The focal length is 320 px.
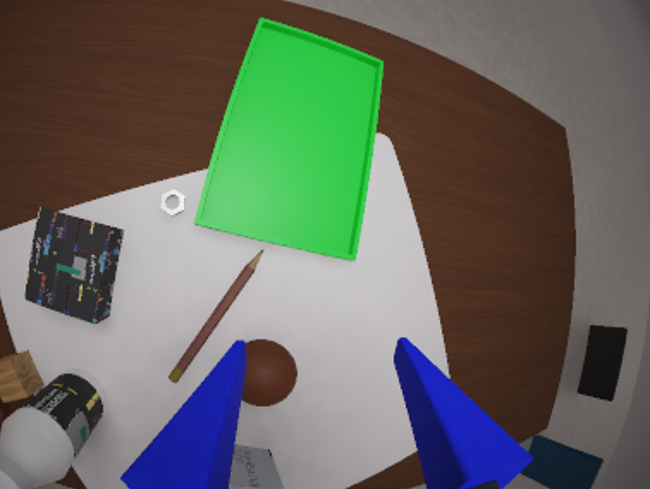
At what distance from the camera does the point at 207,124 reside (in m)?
0.252

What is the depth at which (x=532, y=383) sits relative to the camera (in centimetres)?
40.0

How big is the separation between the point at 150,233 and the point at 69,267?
7.6cm

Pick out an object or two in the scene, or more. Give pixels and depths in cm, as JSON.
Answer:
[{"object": "cube", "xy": [16, 376], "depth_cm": 15.4}, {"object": "pencil", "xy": [214, 319], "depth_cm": 24.3}, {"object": "ball", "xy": [269, 372], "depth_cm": 21.2}, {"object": "nut", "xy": [169, 195], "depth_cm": 23.1}, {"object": "bottle", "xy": [45, 436], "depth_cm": 11.1}, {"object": "box", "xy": [73, 266], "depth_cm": 18.0}]

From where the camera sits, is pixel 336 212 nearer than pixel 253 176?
No

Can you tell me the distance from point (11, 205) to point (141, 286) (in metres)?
0.157

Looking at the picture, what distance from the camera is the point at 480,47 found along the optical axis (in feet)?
4.203

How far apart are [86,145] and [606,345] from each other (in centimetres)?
251.0

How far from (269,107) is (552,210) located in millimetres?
463

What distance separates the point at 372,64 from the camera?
0.308m

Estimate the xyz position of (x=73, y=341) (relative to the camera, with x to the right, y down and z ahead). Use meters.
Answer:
(-0.216, 0.093, 0.205)

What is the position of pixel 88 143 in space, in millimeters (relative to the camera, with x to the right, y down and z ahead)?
(-210, -85, 214)

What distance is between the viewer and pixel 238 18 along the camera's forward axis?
0.263m

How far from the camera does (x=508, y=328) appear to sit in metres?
0.374

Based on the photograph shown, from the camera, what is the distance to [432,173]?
33.3 cm

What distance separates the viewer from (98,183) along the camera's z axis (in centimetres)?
21.8
